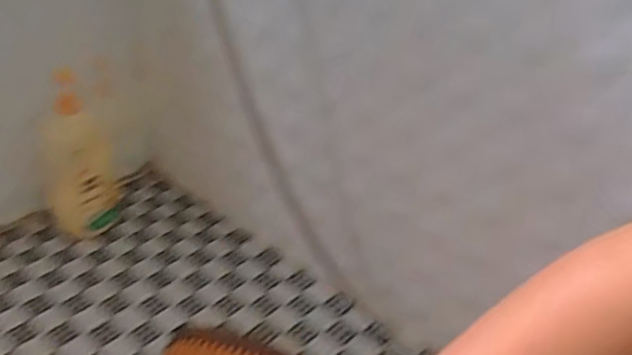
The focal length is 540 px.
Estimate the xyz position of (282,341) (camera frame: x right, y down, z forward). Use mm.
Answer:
(-44, 217, 710)

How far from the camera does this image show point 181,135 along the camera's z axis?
3.514 feet

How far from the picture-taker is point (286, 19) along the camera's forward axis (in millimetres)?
675

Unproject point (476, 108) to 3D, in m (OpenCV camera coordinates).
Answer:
(0.163, -0.070, 0.544)

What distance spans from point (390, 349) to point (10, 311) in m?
0.521

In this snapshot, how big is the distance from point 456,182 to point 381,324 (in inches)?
8.82

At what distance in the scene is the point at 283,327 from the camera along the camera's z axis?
0.747m

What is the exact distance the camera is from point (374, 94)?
0.641 meters

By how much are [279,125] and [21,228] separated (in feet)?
1.640

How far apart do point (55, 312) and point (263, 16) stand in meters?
0.491

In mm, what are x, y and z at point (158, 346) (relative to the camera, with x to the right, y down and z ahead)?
(-204, 219, 696)

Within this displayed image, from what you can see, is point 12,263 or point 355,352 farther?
point 12,263

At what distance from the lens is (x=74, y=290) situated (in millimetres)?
769

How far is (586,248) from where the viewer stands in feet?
0.974

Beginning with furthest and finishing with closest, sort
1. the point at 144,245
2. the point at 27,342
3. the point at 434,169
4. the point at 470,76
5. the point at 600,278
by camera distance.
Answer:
1. the point at 144,245
2. the point at 27,342
3. the point at 434,169
4. the point at 470,76
5. the point at 600,278

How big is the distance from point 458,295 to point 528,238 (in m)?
0.117

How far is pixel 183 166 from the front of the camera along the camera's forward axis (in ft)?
3.526

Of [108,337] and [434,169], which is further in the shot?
[108,337]

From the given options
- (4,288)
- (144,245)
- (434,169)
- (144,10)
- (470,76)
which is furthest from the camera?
(144,10)

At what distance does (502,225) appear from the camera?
0.567 m

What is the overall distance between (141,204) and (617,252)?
853 mm

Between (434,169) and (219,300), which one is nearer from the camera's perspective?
(434,169)

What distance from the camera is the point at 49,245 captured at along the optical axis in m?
0.880
